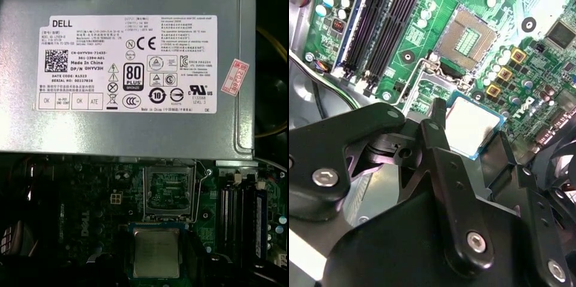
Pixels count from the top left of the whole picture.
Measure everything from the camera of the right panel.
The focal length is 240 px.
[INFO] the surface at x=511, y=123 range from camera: 9.6 inches.
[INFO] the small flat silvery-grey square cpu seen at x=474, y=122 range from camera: 5.8 inches.
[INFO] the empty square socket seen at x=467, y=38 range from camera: 7.8 inches.
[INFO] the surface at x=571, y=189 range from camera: 7.2 inches.
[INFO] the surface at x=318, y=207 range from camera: 2.5 inches.
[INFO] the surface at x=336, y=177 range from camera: 2.7 inches.
